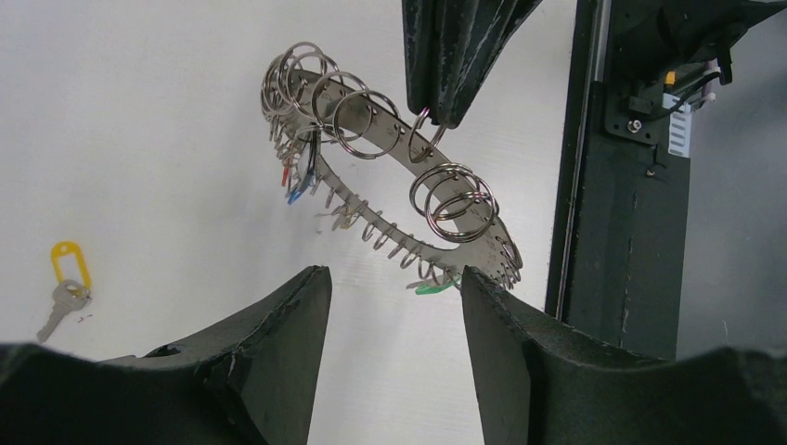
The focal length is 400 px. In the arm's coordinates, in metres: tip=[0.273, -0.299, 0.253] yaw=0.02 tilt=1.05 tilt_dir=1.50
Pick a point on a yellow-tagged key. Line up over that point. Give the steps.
Yellow-tagged key: at (67, 295)
Going straight down, the gripper lands at: (357, 287)
Gap right in the picture: about -0.241 m
Gap up in the picture: about -0.009 m
Picture right, in the arm's axes = (cos(yaw), sin(yaw)) = (cos(0.02), sin(0.02)) = (1.000, 0.020)
Picture up, in the arm's axes = (-sin(yaw), cos(yaw)) = (-0.020, 1.000)
Move = gap right * picture right + gap up * picture up = -0.241 * (1.000, 0.020) + (-0.009) * (-0.020, 1.000) = (-0.241, -0.014) m
Goal = tip + move = (0.273, -0.299) + (-0.241, -0.014) = (0.032, -0.313) m
Distance to move = sqrt((-0.241)^2 + (-0.014)^2) = 0.241 m
Lined up before the move (within 0.02 m)? 0.241 >= 0.02, so no
